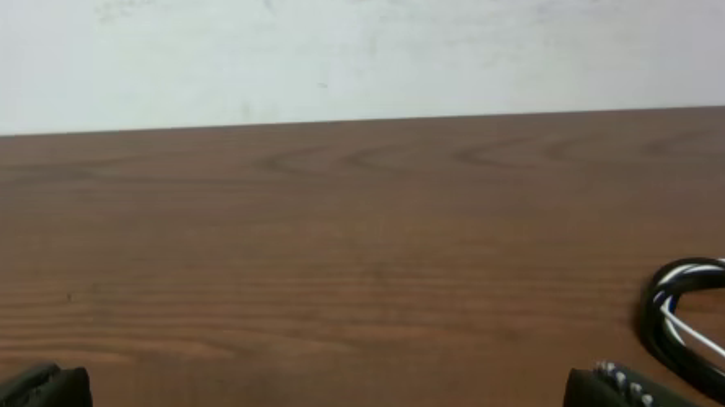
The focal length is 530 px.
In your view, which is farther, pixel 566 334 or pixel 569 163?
pixel 569 163

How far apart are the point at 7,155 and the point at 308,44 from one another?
344 millimetres

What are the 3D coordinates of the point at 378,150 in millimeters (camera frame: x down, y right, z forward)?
(-55, 16, 555)

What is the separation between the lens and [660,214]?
0.46m

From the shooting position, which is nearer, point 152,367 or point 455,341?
point 152,367

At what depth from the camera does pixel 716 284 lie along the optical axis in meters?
0.37

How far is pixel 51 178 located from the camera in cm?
50.0

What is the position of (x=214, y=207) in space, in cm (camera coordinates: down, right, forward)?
(0.4, -13.0, 45.6)

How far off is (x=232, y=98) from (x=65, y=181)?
0.20 metres

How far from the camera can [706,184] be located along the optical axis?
500 mm

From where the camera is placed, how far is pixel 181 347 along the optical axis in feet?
1.05

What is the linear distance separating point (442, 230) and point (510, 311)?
98 mm

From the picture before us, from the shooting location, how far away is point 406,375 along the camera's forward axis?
0.31 meters

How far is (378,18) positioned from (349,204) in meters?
0.22

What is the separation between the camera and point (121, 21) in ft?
1.76

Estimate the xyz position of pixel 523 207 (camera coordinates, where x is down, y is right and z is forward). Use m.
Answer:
(0.004, 0.137, 0.461)

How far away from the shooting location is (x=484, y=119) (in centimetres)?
62.3

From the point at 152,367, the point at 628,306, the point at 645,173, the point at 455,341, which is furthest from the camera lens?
the point at 645,173

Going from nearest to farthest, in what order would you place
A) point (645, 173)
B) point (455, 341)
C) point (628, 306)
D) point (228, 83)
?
point (455, 341)
point (628, 306)
point (645, 173)
point (228, 83)

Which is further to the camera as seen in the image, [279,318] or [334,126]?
[334,126]

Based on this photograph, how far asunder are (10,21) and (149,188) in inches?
9.55

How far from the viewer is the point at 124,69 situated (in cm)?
56.2

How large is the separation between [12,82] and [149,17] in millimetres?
174
